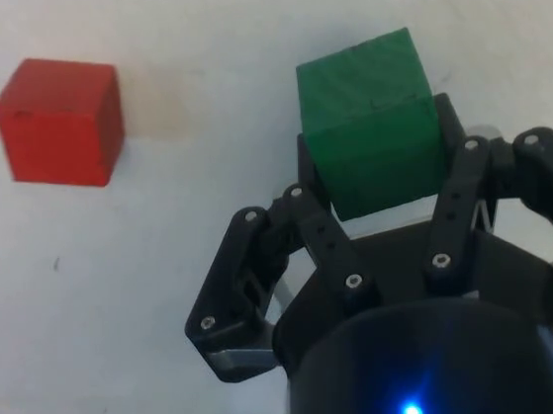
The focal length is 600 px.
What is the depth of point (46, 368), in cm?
53.8
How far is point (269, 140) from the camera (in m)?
0.363
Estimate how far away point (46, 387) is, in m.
0.562
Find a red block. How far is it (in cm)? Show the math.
Location: (60, 122)
Edge pixels: (54, 183), (62, 61)
Apparent size = √((62 - 54)² + (183 - 61)²) = 122 px
Actual size ≈ 6.5 cm
Distance from the camera = focal length × actual size / apparent size = 600 × 6.5 / 122 = 32.0 cm
